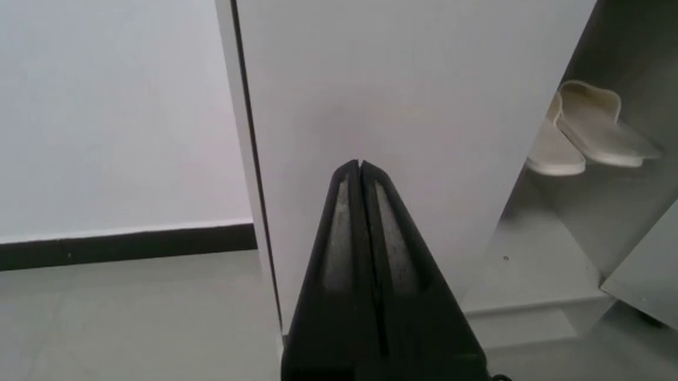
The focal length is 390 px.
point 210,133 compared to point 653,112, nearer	Point 653,112
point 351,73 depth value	10.1 in
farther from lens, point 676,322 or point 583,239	Point 583,239
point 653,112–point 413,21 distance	16.2 in
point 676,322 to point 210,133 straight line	27.2 in
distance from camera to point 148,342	24.8 in
